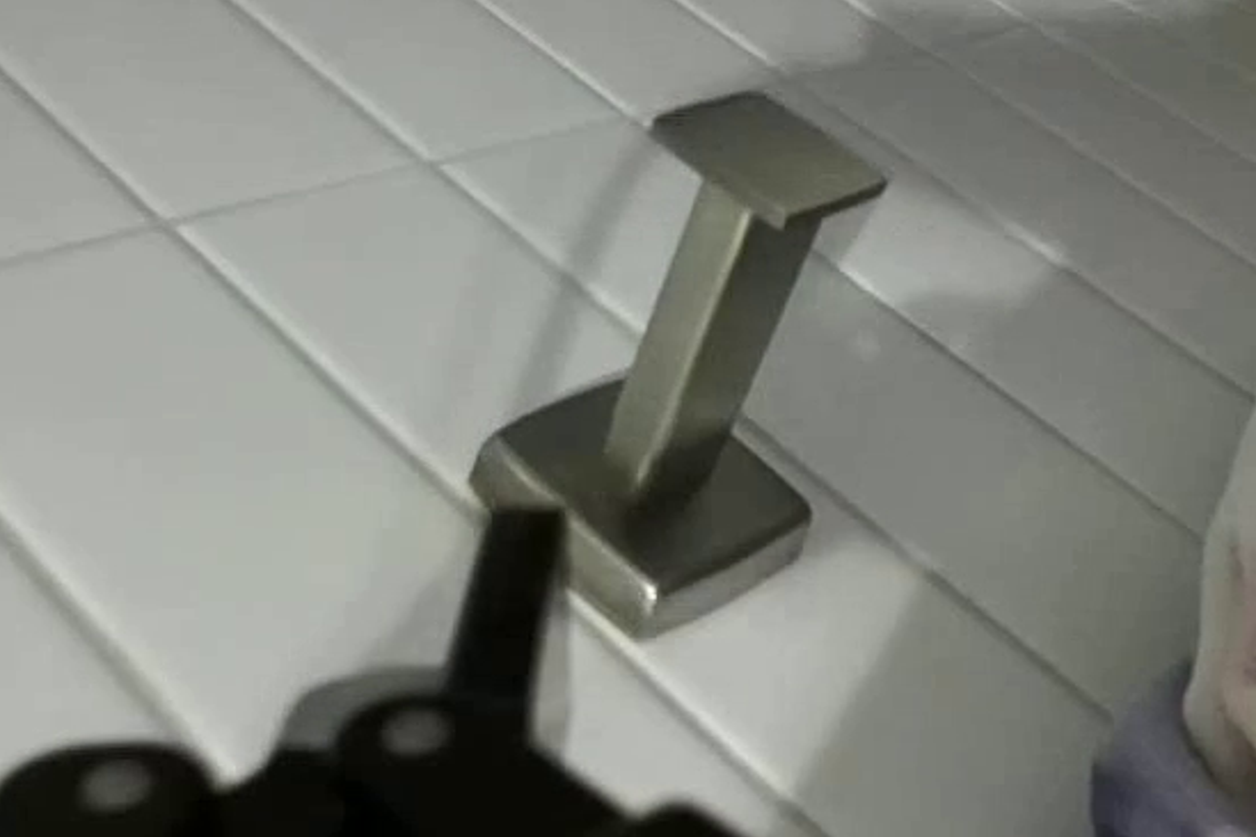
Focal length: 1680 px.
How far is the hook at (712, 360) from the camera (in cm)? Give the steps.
Real size ≈ 9.5 cm
Edge pixels: (587, 598), (831, 138)
Apparent size = √((831 − 587)² + (598 − 138)²) = 521 px
Distance from the camera = focal length × real size / apparent size = 1680 × 9.5 / 521 = 30.6 cm
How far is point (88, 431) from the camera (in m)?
0.305
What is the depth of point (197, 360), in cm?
33.0
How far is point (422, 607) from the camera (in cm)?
29.7
